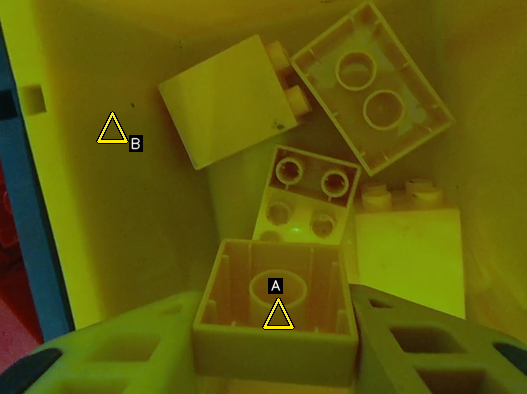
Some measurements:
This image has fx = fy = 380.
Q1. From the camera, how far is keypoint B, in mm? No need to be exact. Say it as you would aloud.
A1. One hundred three millimetres

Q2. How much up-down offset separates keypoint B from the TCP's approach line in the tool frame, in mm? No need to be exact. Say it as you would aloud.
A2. Thirty-seven millimetres up

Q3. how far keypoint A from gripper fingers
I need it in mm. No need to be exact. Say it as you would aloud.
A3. Twelve millimetres

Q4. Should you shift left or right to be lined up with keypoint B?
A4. Left

